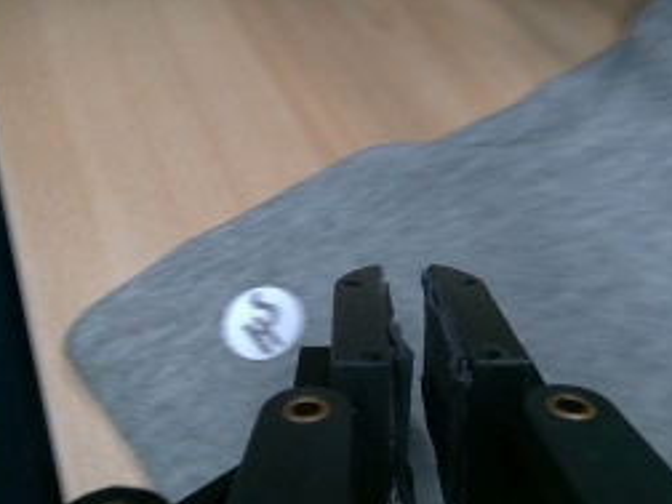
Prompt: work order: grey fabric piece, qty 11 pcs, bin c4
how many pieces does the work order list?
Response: 11 pcs

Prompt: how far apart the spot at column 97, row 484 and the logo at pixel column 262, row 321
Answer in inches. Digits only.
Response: 1.9

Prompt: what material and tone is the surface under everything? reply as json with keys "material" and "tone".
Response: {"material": "wood", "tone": "light"}

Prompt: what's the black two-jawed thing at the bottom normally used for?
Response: gripping and picking things up

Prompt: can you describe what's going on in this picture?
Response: a black two-fingered gripper is pointing down over a piece of grey fabric spread on a light wooden surface. a round white sticker or badge with dark markings sits on the fabric, to the left of the gripper. the picture is a bit blurry.

